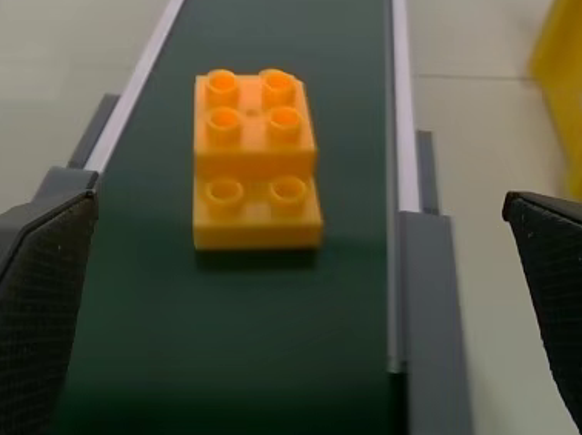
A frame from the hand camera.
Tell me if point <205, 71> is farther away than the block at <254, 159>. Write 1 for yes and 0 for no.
1
